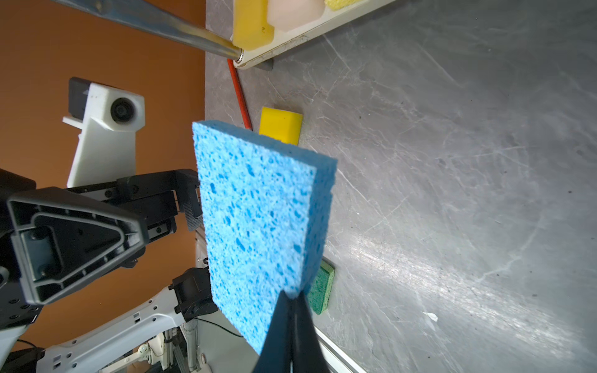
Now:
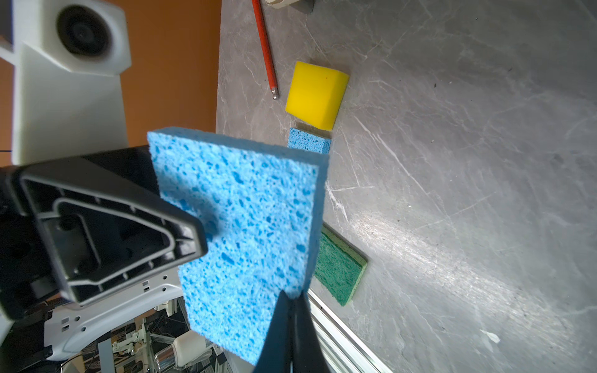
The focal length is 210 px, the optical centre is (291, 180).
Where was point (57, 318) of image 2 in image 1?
[49, 356]
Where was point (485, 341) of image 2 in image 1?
[428, 322]
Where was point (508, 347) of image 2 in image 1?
[444, 323]
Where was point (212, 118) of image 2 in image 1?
hidden
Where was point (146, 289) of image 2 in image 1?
[137, 321]
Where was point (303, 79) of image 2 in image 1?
[268, 121]
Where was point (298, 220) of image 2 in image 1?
moved
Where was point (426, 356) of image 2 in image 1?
[390, 348]
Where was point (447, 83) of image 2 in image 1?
[367, 115]
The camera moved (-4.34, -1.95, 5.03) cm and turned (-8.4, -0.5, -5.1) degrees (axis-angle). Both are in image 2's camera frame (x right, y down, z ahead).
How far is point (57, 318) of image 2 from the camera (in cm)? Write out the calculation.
Same point in image 1: (49, 356)
Lens distortion: small, but non-square pixels can throw off triangulation
Depth ≈ 30.7 cm
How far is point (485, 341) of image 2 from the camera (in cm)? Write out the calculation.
Same point in image 1: (428, 322)
Lens distortion: small, but non-square pixels can throw off triangulation
Depth ≈ 20.0 cm
